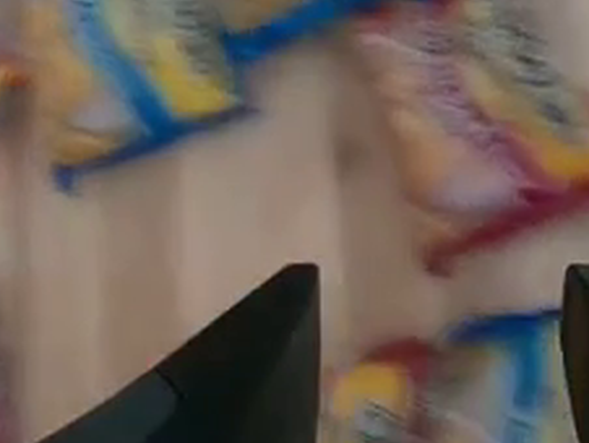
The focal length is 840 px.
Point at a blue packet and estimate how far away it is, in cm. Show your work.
Pixel: (136, 84)
Endpoints: (33, 69), (206, 4)
Size in pixels = sqrt((206 - 33)^2 + (69 - 4)^2) = 185 px
True size: about 9.9 cm
Depth = focal length * true size / size in pixels = 840 * 9.9 / 185 = 45.0 cm
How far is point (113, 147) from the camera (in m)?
0.442
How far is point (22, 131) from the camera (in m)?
0.480
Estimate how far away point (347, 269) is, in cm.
41.2
